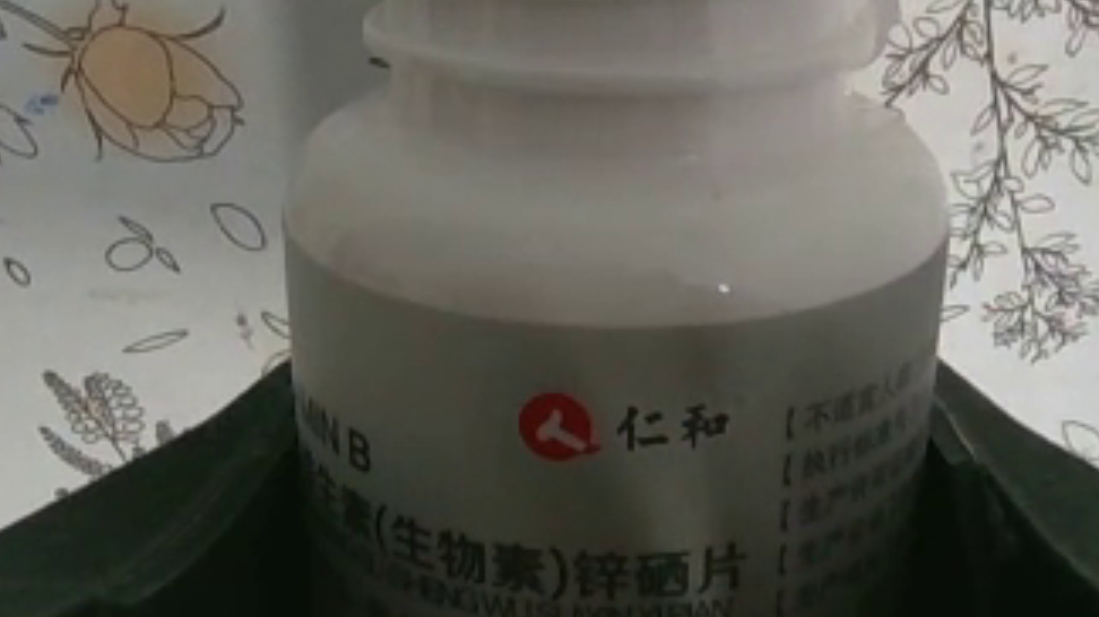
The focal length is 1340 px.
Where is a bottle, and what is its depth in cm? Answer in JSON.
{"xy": [615, 259], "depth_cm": 8.5}
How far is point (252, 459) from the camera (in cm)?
9.8
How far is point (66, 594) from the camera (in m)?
0.072
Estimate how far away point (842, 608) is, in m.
0.098
